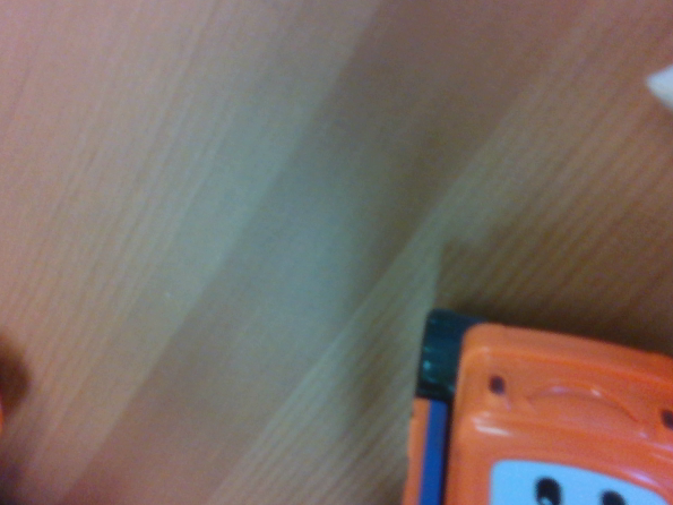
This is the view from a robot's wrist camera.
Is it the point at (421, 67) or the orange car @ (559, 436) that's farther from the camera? The point at (421, 67) is farther.
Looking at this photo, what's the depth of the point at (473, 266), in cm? The camera is 15.3 centimetres from the point at (473, 266).
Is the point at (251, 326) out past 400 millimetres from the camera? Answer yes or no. no
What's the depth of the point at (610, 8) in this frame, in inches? Looks like 5.1 inches.
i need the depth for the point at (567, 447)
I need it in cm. Maybe 10.8 centimetres.
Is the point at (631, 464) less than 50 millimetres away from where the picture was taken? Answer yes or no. no
